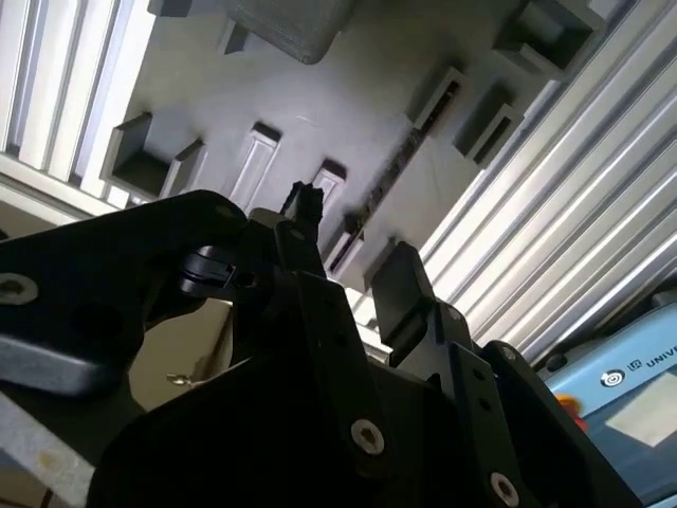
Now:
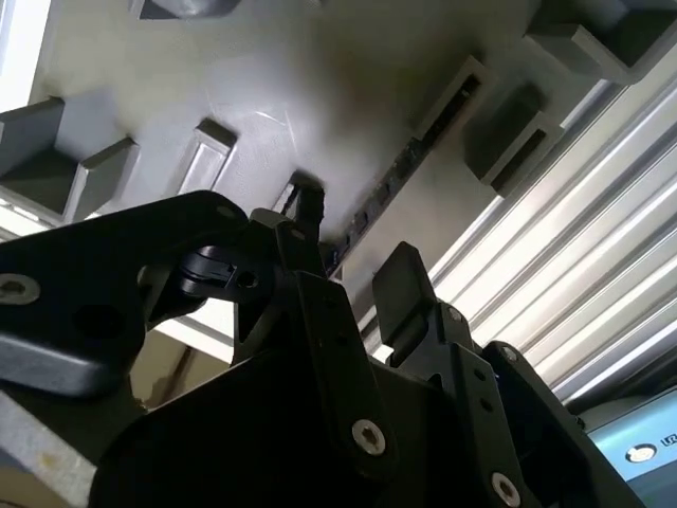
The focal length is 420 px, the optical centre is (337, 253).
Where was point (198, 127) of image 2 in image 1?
[253, 128]
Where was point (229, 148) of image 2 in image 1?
[276, 143]
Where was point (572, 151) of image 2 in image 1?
[536, 134]
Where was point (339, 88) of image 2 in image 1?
[357, 95]
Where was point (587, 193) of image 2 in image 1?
[551, 166]
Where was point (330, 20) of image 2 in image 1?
[349, 46]
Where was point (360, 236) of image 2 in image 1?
[376, 206]
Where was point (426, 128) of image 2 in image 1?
[423, 120]
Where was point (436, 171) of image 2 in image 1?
[432, 154]
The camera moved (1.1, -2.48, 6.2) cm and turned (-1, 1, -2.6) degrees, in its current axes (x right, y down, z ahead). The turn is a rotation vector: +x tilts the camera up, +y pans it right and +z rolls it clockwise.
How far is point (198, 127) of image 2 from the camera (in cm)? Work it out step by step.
Same point in image 1: (253, 128)
Lens distortion: small
Corrected for the turn = (253, 128) rotated by (1, -1, 2.6) degrees = (251, 116)
Disparity in x = 251 - 198 = 53 px
Pixels from centre = 251 - 337 = -86 px
Depth = (focal length * move right - pixels from centre * move ahead) / disparity = (420 * 1.1 - (-86) * 6.2) / 53 = (462 - (-533.2)) / 53 = 995.2 / 53 = 18.8 cm
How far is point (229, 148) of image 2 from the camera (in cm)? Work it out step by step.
Same point in image 1: (276, 143)
Lens distortion: small
Corrected for the turn = (276, 143) rotated by (1, -1, 2.6) degrees = (273, 132)
Disparity in x = 273 - 229 = 44 px
Pixels from centre = 273 - 337 = -64 px
Depth = (focal length * move right - pixels from centre * move ahead) / disparity = (420 * 1.1 - (-64) * 6.2) / 44 = (462 - (-396.8)) / 44 = 858.8 / 44 = 19.5 cm
